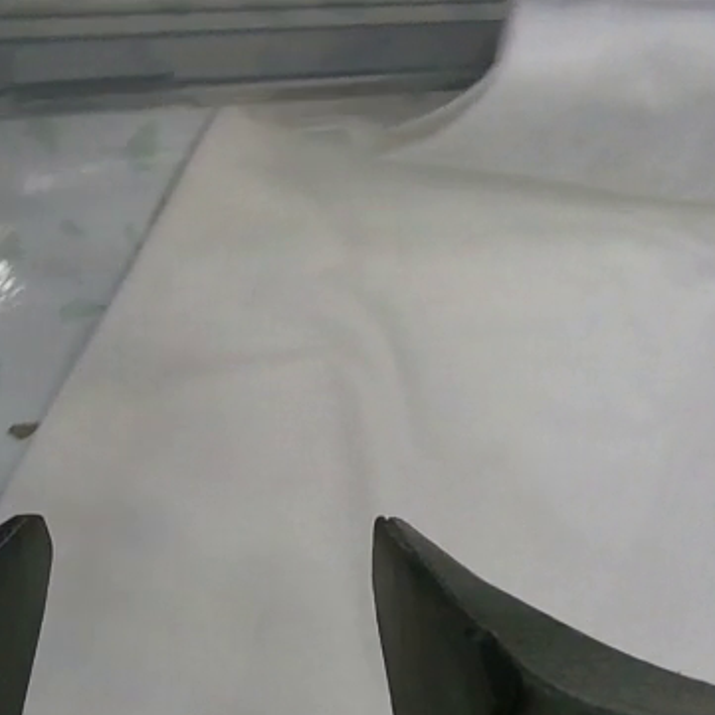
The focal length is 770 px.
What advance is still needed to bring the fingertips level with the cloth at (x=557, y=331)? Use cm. Projected onto the approach axis, the distance from the fingertips to the cloth at (x=557, y=331) comes to 13.5cm.
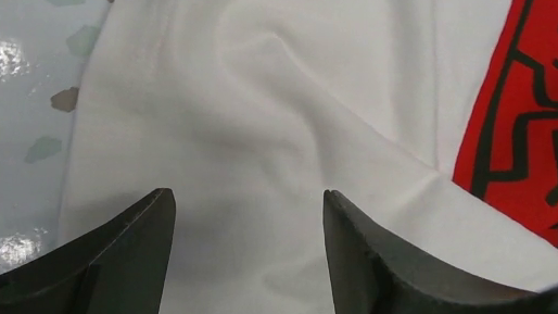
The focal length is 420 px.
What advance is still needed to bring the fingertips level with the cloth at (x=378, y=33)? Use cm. Projected onto the approach axis, the distance from the fingertips to the cloth at (x=378, y=33) comes to 9.5cm.
